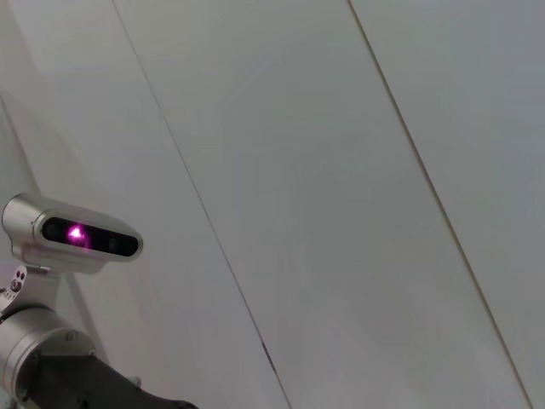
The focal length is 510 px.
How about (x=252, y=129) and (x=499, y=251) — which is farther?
(x=252, y=129)

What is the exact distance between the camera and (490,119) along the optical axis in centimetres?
40.0

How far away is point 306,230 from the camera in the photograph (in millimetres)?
587

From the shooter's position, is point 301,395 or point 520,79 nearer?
point 520,79

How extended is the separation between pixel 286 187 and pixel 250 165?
0.06 m

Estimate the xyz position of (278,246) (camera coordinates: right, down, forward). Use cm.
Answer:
(0.0, 5.0, 63.4)

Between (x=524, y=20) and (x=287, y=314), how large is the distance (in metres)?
0.43

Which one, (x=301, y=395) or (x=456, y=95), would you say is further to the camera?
(x=301, y=395)

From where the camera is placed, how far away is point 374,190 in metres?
0.50

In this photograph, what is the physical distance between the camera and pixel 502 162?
0.40m

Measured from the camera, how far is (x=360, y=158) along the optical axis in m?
0.50

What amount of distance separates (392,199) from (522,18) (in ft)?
0.61

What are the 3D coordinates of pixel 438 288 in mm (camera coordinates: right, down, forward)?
(148, 76, 479)

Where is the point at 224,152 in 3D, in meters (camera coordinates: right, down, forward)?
(-0.070, -0.068, 0.664)

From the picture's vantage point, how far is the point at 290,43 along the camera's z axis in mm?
526

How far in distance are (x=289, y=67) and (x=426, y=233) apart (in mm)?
218

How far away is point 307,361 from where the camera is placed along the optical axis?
0.65 metres

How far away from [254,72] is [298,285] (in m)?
0.26

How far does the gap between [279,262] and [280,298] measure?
0.05m

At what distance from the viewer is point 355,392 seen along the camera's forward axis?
599 mm

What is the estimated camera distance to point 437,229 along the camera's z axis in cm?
46.2
